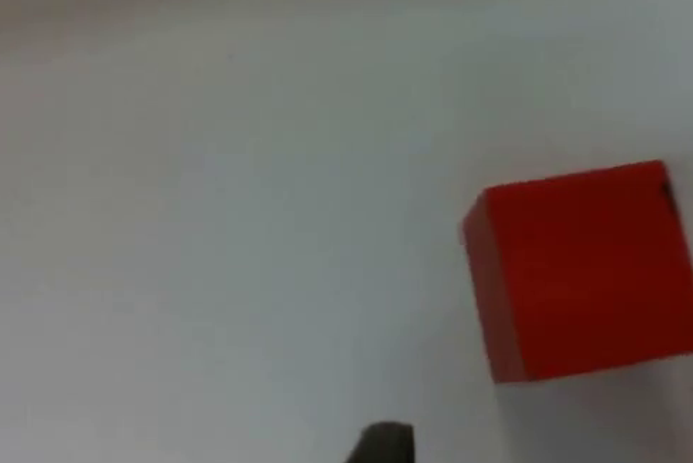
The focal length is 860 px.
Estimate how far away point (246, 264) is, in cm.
25.2
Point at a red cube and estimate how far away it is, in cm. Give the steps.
Pixel: (585, 282)
Endpoints: (568, 176), (603, 368)
Size in pixels = sqrt((603 - 568)^2 + (368 - 176)^2) = 195 px
Actual size ≈ 4.7 cm
Distance from the camera = focal length * actual size / size in pixels = 860 * 4.7 / 195 = 20.7 cm
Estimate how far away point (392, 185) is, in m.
0.262
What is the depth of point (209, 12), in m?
0.265
